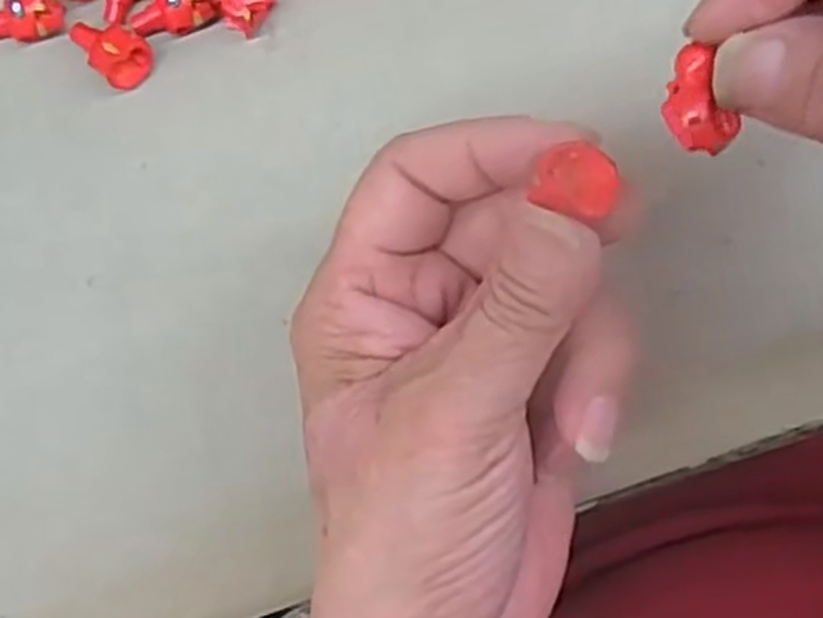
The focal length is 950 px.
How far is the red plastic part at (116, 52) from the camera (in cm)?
29.2
